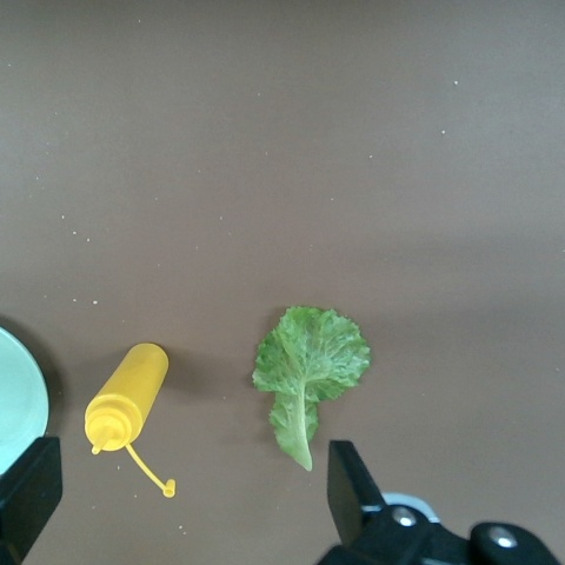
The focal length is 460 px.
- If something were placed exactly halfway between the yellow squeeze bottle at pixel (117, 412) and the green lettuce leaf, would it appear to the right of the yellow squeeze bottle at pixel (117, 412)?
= yes
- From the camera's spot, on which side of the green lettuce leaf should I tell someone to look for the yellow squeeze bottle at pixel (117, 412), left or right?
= left
